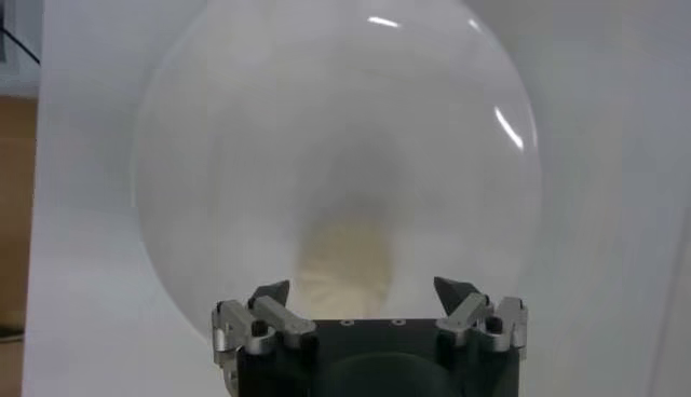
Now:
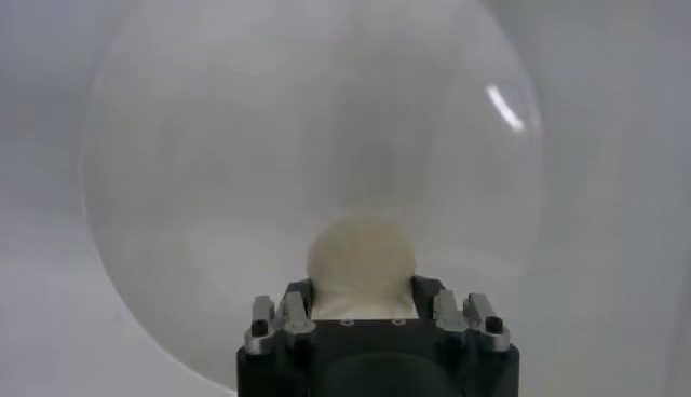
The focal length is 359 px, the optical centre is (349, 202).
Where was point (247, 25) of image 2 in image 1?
[283, 46]
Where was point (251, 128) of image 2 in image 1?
[282, 137]
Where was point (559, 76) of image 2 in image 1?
[556, 96]
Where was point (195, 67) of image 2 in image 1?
[236, 81]
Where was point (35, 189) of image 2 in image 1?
[91, 185]
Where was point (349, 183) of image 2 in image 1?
[366, 188]
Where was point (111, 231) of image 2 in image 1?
[156, 225]
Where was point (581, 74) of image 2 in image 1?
[575, 96]
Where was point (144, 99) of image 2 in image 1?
[190, 108]
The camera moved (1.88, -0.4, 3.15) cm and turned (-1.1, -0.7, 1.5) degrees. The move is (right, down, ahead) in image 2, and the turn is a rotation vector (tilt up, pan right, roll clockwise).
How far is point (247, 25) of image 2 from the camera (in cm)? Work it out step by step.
Match in image 1: (283, 46)
Lens distortion: small
Without the rotation = (283, 46) rotated by (1.1, 0.7, -1.5) degrees = (283, 40)
Disparity in x = 283 − 247 = 36 px
Pixels from centre = 283 − 349 = -66 px
Depth = (focal length × move right − pixels from centre × move ahead) ÷ disparity = (359 × 1.88 − (-66) × 3.15) ÷ 36 = (674.92 − (-207.9)) ÷ 36 = 882.82 ÷ 36 = 24.5 cm
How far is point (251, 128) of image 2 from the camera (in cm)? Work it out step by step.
Match in image 1: (282, 137)
Lens distortion: small
Without the rotation = (282, 137) rotated by (1.1, 0.7, -1.5) degrees = (285, 132)
Disparity in x = 285 − 251 = 34 px
Pixels from centre = 285 − 349 = -64 px
Depth = (focal length × move right − pixels from centre × move ahead) ÷ disparity = (359 × 1.88 − (-64) × 3.15) ÷ 34 = (674.92 − (-201.6)) ÷ 34 = 876.52 ÷ 34 = 25.8 cm
